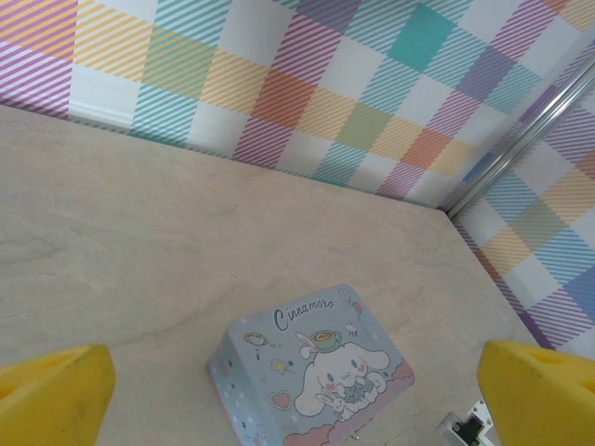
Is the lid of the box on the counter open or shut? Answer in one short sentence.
The lid of the box is shut.
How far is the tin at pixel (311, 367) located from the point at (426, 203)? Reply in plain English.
The point at (426, 203) lies at a distance from the tin at pixel (311, 367) of about 700 mm.
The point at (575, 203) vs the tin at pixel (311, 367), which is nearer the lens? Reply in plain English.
Comparing the point at (575, 203) with the tin at pixel (311, 367), the nearer to the camera is the tin at pixel (311, 367).
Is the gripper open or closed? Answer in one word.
Open
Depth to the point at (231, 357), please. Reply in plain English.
The point at (231, 357) is at a depth of 319 mm.
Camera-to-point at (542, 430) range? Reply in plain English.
The camera sees the point at (542, 430) at a depth of 72 mm.
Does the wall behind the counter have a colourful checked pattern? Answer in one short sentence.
Yes, the wall has a colourful checked pattern.
